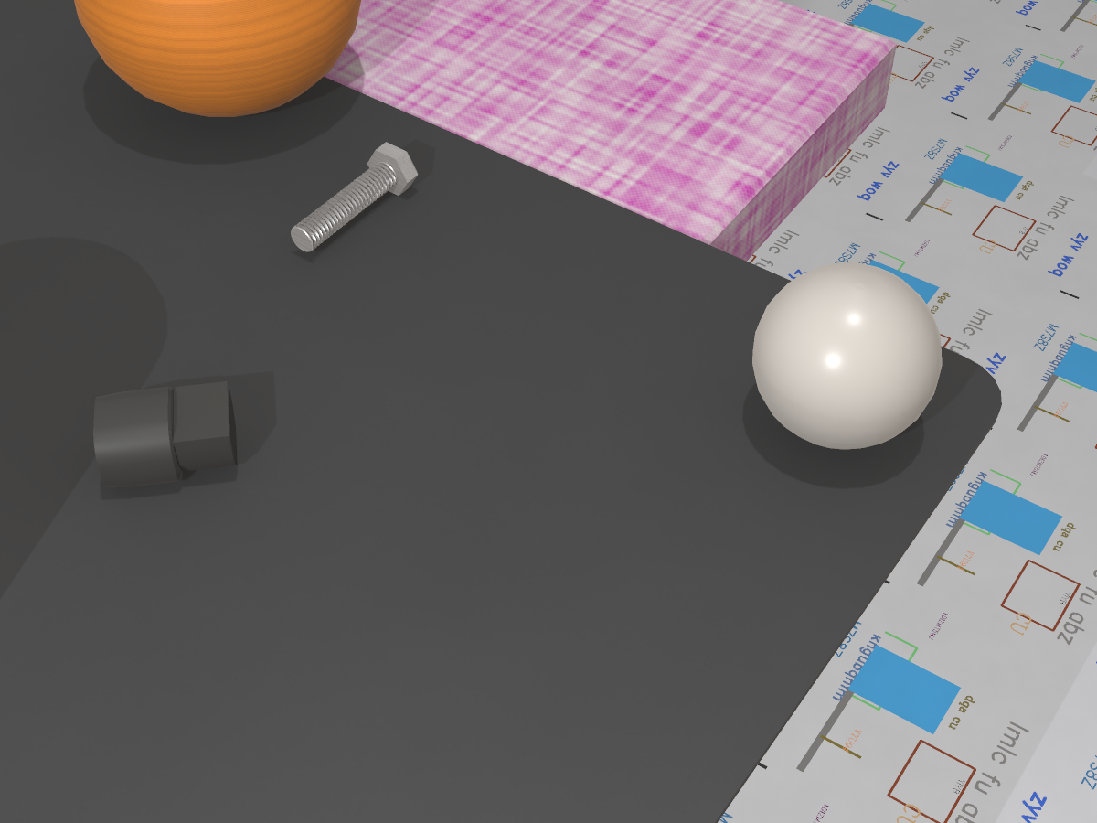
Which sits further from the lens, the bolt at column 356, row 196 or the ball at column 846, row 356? the bolt
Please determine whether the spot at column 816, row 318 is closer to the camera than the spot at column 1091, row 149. yes
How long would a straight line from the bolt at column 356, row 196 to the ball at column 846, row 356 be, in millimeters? approximately 148 mm
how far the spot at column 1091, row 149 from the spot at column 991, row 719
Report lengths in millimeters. approximately 695 mm
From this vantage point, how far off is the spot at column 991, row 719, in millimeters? approximately 1134 mm
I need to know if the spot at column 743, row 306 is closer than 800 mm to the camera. yes
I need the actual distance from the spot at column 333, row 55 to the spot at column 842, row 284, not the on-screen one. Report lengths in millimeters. approximately 172 mm
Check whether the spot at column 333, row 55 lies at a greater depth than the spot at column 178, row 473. yes
